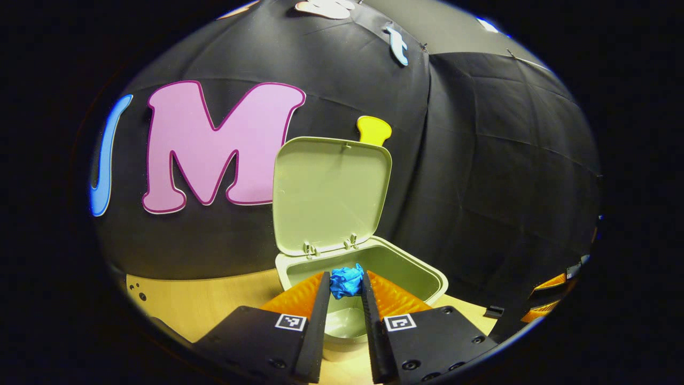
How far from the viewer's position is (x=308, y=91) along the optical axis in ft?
1.052

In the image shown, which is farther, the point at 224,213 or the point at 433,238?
the point at 433,238

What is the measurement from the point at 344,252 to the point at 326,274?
6.18 inches

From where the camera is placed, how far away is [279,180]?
7.83 inches

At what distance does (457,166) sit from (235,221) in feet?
2.892

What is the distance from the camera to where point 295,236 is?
0.786 feet

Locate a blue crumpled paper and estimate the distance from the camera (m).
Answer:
(346,280), 0.119 m

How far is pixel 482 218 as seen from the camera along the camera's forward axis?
0.587 m

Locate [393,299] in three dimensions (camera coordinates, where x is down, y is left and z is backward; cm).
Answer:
(7.0, -3.1, -8.4)

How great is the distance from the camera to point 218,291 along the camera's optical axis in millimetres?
349

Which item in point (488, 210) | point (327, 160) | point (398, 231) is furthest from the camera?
point (398, 231)

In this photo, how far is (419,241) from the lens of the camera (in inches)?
31.64

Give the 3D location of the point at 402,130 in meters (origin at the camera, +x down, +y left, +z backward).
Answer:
(-0.309, -0.240, -0.612)

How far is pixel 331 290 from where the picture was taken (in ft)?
0.388

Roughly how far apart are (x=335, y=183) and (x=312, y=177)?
38 mm

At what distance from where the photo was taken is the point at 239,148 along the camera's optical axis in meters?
0.274

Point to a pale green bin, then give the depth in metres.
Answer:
(417, 272), 0.235 metres

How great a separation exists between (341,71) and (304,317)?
21.13 inches

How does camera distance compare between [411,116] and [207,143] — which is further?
[411,116]
